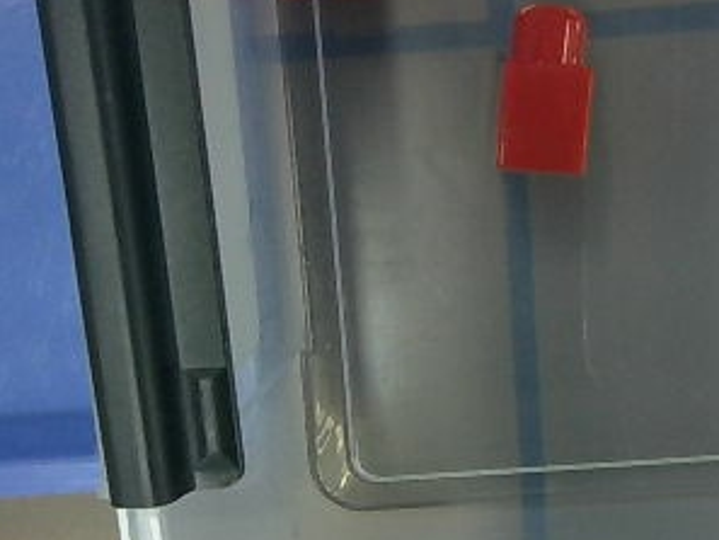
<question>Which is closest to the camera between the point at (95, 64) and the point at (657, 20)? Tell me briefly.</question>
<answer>The point at (95, 64) is closer to the camera.</answer>
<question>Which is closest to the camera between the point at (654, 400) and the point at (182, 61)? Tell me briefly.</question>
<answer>The point at (182, 61) is closer to the camera.</answer>
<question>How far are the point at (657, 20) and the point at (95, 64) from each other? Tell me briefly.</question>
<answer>That's roughly 23.7 centimeters.</answer>
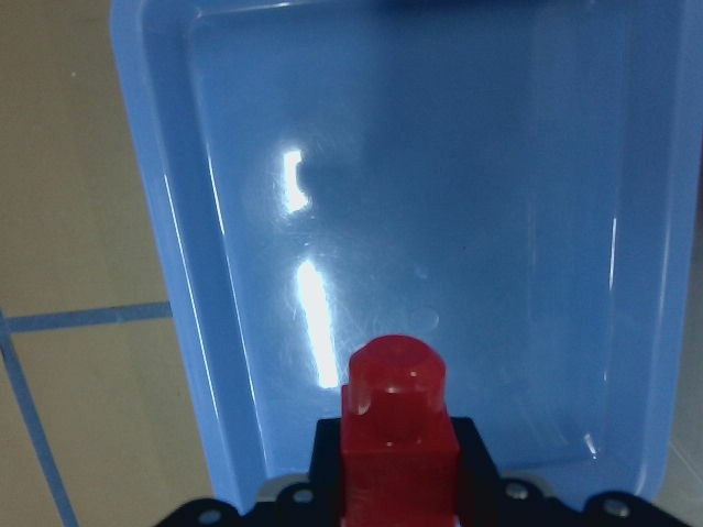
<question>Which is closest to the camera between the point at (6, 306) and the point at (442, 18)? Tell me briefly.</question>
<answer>The point at (442, 18) is closer to the camera.</answer>
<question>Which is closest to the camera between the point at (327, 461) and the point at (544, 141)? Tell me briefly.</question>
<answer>The point at (327, 461) is closer to the camera.</answer>
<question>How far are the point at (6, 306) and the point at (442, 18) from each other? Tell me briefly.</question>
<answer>That's roughly 28.2 centimeters.</answer>
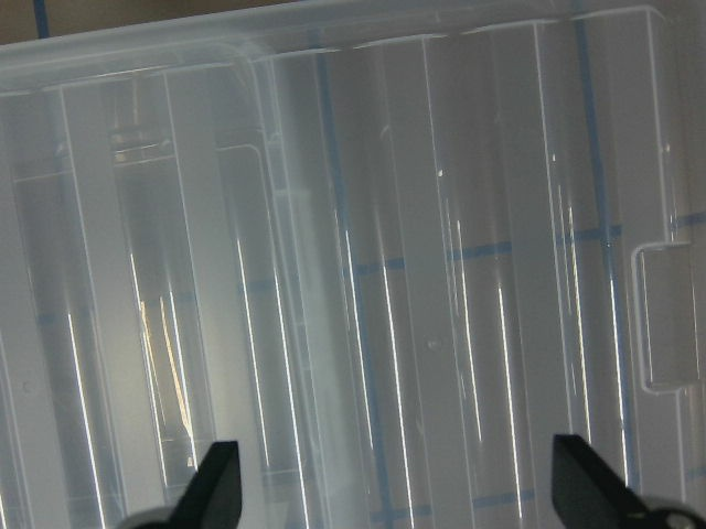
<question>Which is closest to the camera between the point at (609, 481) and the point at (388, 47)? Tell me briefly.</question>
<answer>The point at (609, 481) is closer to the camera.</answer>
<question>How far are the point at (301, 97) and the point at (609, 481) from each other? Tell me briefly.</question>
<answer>That's roughly 24.9 centimeters.</answer>
